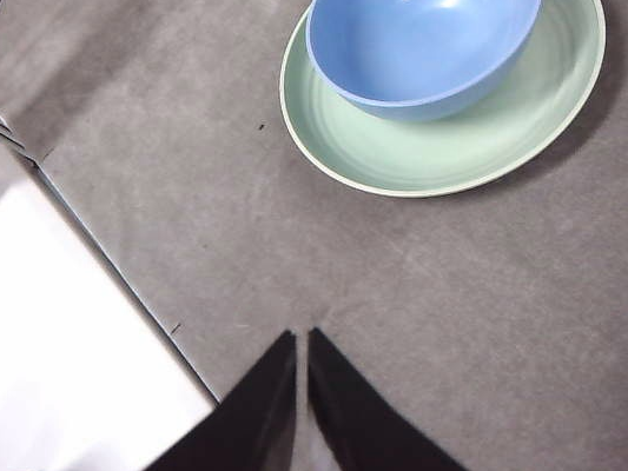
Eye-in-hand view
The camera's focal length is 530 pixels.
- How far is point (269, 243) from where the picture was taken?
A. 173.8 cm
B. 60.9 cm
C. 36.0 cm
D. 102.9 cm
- C. 36.0 cm
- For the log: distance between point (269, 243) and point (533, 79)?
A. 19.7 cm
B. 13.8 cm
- A. 19.7 cm
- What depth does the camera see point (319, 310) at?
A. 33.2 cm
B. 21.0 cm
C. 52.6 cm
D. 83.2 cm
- A. 33.2 cm
